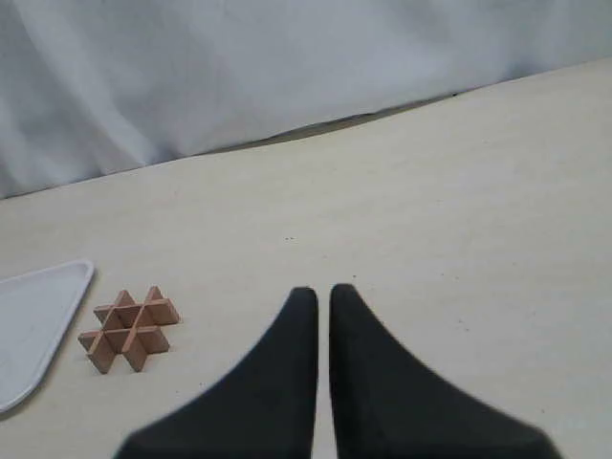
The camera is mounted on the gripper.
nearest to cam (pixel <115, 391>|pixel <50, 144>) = pixel <115, 391>
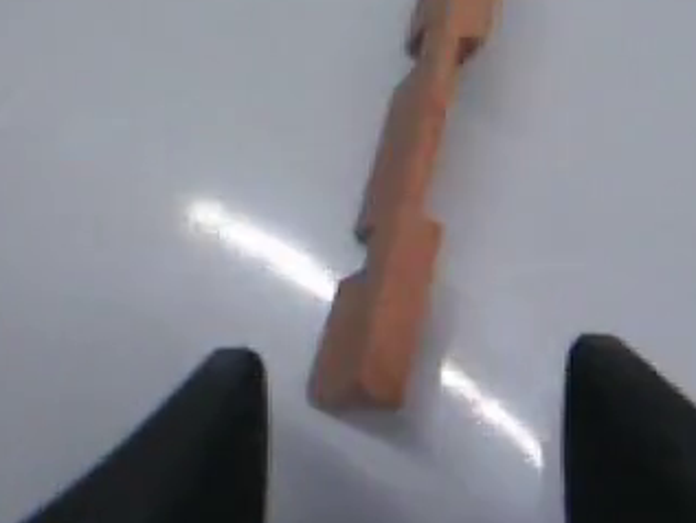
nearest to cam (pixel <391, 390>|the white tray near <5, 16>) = pixel <391, 390>
